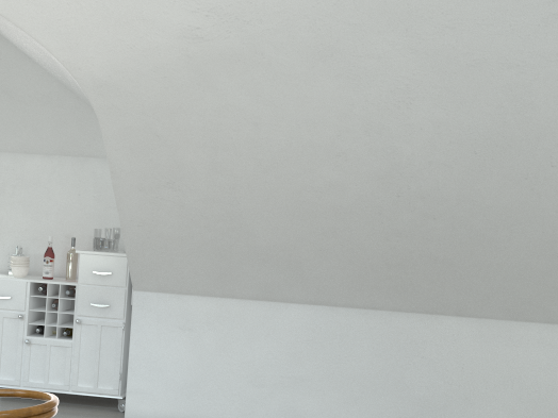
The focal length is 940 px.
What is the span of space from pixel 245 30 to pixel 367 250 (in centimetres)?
189

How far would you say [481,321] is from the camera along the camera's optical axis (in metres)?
6.46

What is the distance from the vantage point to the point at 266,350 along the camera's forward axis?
256 inches

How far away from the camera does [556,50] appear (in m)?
4.60

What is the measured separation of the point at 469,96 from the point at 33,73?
10.9ft

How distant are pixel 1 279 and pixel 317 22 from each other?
345 cm

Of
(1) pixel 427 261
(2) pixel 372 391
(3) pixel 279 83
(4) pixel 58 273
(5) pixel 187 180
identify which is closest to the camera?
(3) pixel 279 83

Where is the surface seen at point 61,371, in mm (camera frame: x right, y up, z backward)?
(-1592, -1193, -6760)

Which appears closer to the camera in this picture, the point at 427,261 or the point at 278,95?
the point at 278,95

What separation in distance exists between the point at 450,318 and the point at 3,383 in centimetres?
323

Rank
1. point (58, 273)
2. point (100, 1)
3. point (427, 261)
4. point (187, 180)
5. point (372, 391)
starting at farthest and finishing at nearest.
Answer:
point (58, 273) > point (372, 391) > point (427, 261) > point (187, 180) > point (100, 1)

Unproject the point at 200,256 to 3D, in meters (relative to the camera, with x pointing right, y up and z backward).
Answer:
(-0.51, -0.31, -6.15)

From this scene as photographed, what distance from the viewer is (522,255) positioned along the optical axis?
231 inches

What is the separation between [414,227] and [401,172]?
0.50 metres

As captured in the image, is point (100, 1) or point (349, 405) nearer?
point (100, 1)

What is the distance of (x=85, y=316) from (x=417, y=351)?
2.37 metres

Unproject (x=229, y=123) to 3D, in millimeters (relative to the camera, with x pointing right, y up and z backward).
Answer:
(-270, 461, -5140)

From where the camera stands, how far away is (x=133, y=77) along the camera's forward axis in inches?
193

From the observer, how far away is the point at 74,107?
22.8 feet

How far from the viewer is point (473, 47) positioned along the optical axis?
182 inches

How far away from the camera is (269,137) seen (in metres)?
5.20

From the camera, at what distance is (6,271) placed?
731 cm

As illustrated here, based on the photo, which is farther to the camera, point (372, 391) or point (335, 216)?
point (372, 391)
